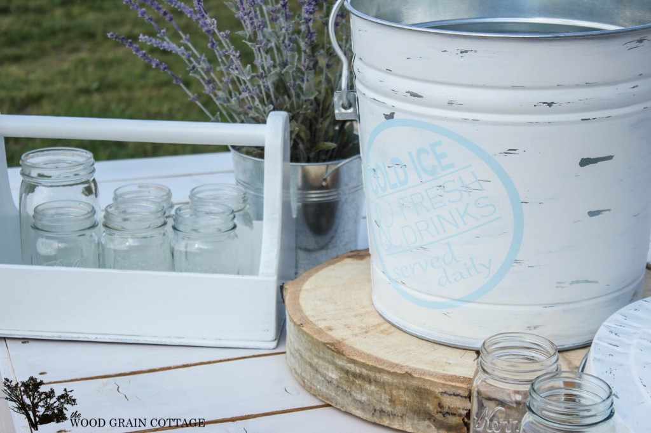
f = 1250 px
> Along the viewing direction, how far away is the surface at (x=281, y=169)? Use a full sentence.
In this image, the depth of the surface at (x=281, y=169) is roughly 1.38 m.
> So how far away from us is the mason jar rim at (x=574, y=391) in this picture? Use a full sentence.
The distance between the lens and the mason jar rim at (x=574, y=391) is 1.08 m.
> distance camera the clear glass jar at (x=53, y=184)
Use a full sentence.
The camera sees the clear glass jar at (x=53, y=184) at a depth of 1.44 m.
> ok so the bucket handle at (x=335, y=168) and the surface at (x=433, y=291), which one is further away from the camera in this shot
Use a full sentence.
Comparing how far the bucket handle at (x=335, y=168) and the surface at (x=433, y=291) are from the camera, the farther is the bucket handle at (x=335, y=168).
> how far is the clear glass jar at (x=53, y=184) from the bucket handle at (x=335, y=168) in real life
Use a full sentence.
The bucket handle at (x=335, y=168) and the clear glass jar at (x=53, y=184) are 0.33 m apart.
